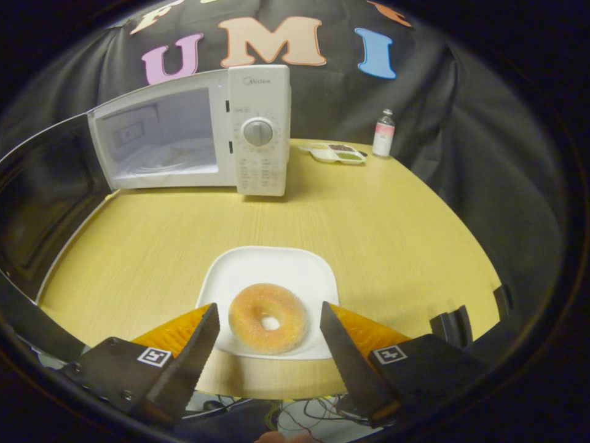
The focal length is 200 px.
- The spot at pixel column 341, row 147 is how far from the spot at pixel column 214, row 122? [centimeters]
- Around 42.5 cm
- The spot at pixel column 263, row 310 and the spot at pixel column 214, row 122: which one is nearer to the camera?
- The spot at pixel column 263, row 310
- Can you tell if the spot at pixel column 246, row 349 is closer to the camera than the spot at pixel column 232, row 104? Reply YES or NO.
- YES
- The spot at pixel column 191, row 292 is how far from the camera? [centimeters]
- Around 18.8 cm
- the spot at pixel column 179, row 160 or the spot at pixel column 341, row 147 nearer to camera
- The spot at pixel column 179, row 160
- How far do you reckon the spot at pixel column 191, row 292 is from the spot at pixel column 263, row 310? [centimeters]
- Around 9.3 cm
